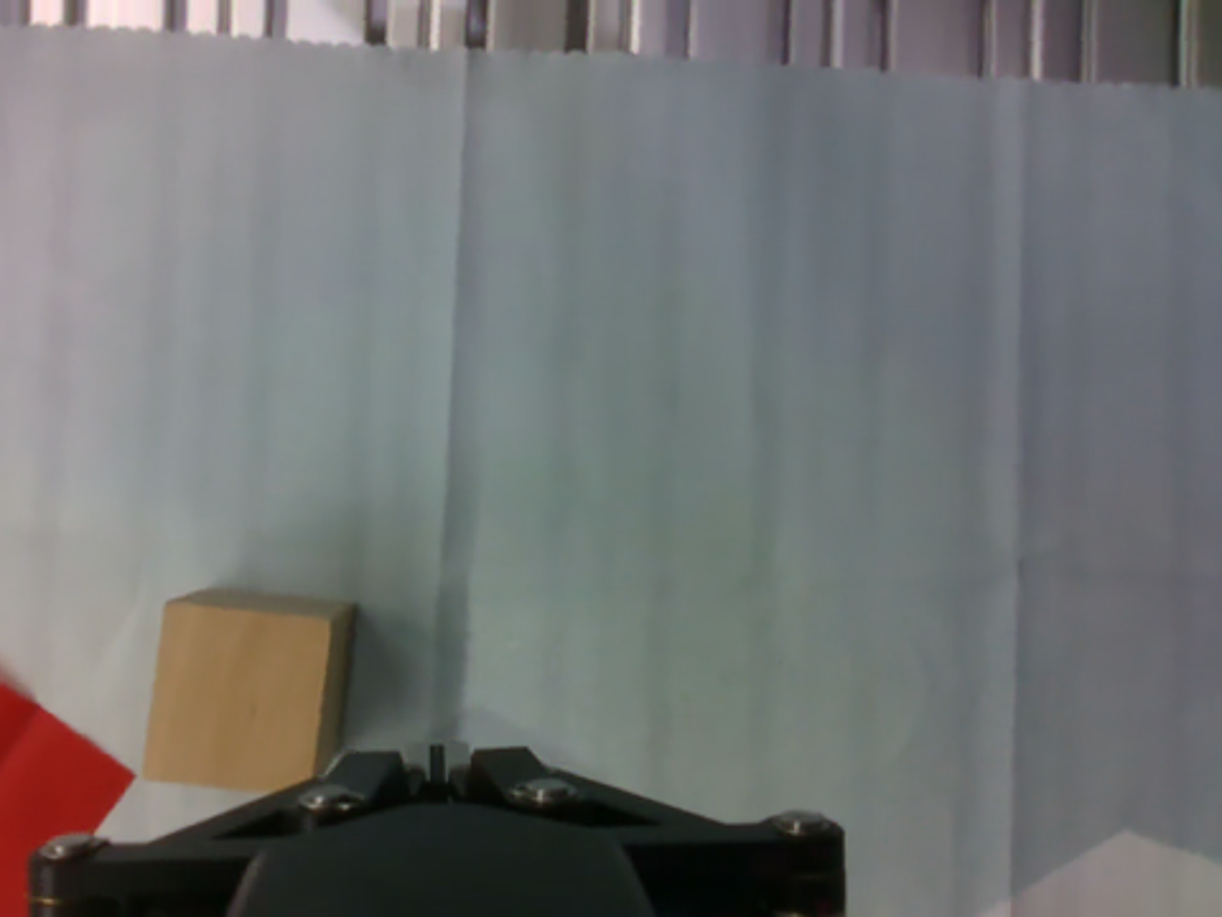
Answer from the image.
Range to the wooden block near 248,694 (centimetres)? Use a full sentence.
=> Relative to the camera, the wooden block near 248,694 sits at a depth of 38.9 centimeters.
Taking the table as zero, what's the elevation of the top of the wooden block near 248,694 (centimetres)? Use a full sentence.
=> The top of the wooden block near 248,694 is 6.0 centimeters above the table.
